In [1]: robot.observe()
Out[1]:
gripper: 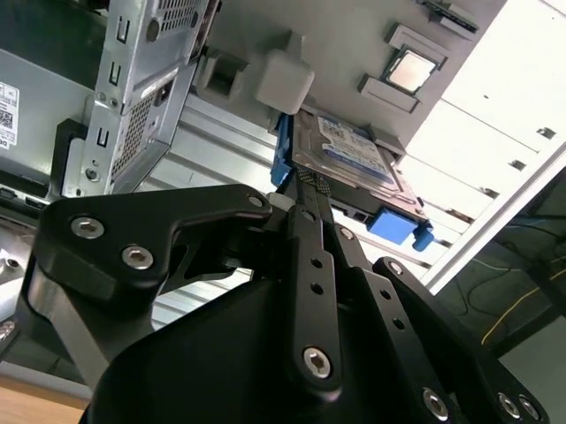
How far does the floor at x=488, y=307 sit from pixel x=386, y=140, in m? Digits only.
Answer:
1.62
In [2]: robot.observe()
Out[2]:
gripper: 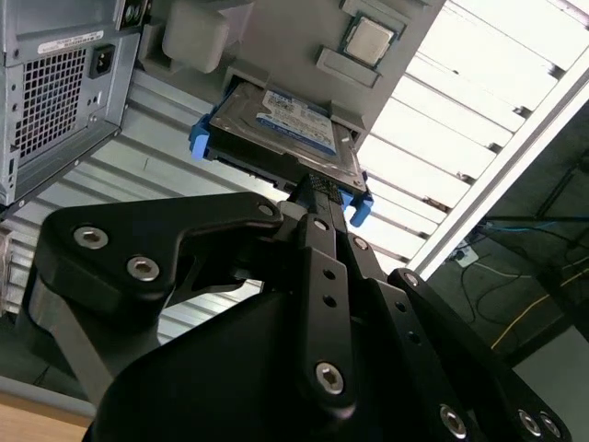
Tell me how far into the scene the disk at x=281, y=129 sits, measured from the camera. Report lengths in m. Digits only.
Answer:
0.24
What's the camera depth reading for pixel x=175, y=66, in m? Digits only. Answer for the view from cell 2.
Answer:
0.30
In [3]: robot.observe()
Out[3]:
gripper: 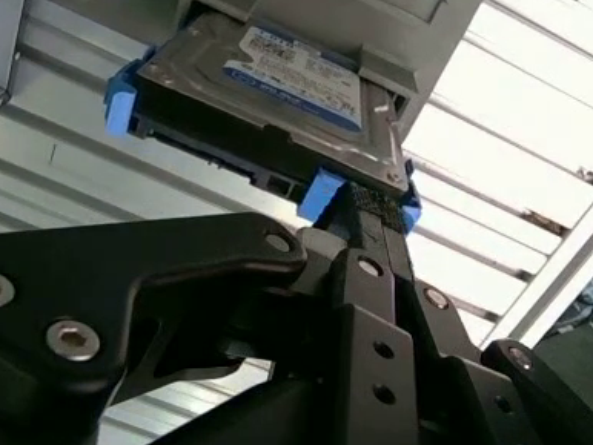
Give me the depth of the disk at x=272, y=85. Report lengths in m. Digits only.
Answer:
0.25
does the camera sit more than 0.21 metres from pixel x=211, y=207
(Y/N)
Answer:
Y
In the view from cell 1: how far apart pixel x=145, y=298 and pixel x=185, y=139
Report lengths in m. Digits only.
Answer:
0.33
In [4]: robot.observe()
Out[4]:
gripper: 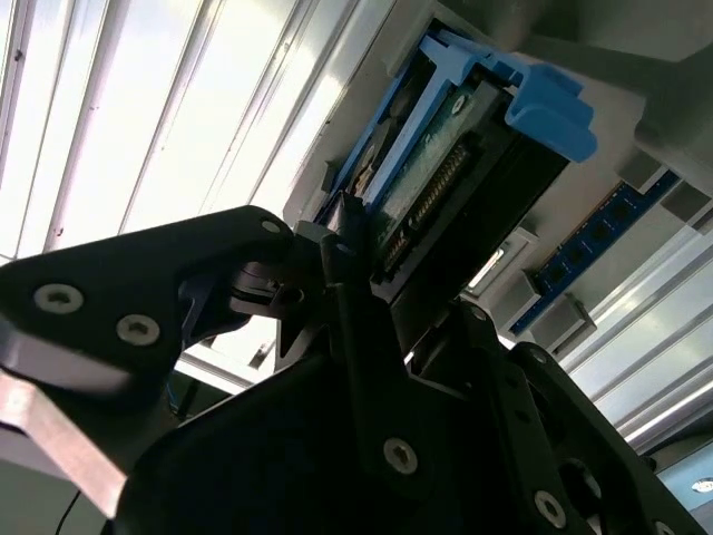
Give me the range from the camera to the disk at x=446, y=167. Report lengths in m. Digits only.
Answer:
0.10
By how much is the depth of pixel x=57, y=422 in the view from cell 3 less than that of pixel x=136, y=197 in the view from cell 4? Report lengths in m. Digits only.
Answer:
0.20
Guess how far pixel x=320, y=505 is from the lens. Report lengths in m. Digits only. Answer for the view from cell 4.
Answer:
0.06
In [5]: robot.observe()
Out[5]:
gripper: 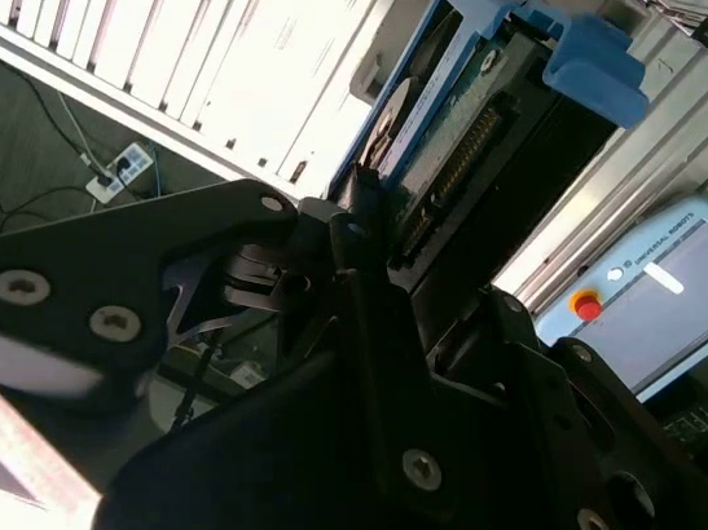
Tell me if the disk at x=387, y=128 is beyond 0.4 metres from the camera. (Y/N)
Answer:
N
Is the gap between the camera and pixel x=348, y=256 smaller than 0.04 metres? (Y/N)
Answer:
N
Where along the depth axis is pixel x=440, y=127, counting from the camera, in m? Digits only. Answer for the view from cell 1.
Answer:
0.36
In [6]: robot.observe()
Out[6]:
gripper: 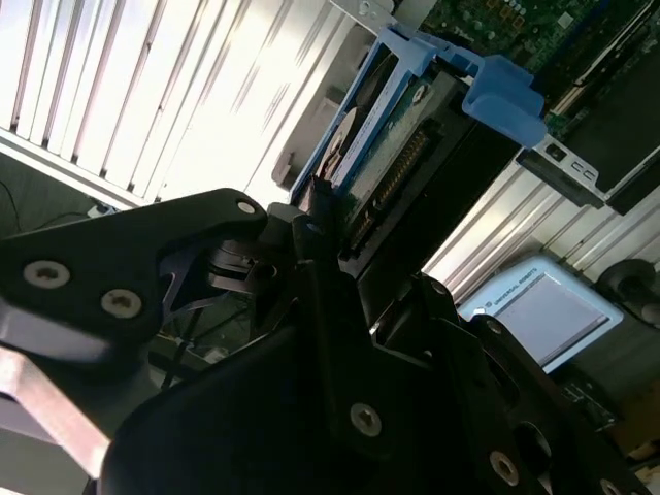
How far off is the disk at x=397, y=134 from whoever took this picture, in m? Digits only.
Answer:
0.13
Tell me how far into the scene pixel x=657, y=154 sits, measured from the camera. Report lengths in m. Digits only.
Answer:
0.35
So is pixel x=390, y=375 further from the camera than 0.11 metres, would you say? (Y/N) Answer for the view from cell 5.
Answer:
N
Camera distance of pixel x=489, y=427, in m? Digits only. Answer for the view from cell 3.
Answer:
0.08
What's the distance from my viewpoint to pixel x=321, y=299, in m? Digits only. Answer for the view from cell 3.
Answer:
0.11
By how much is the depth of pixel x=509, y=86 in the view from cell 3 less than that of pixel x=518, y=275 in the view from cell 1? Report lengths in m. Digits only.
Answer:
1.14
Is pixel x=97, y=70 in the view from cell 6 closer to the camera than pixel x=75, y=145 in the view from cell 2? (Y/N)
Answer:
N
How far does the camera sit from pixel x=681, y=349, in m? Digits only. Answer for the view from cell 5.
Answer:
0.65
